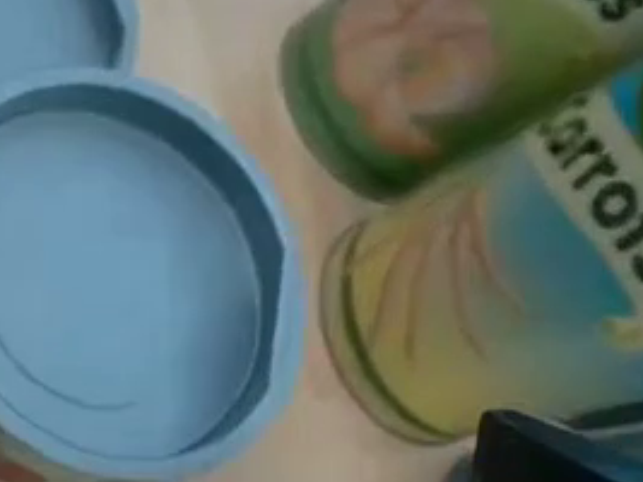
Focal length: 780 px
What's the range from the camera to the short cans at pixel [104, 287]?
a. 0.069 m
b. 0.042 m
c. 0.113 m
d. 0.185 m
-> c
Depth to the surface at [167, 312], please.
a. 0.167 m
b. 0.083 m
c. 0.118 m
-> c
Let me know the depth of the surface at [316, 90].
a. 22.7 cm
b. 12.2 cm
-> a
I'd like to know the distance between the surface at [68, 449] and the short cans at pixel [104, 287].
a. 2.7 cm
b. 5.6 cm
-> a
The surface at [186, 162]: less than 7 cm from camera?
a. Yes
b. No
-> b
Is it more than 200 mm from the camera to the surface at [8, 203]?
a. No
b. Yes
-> a
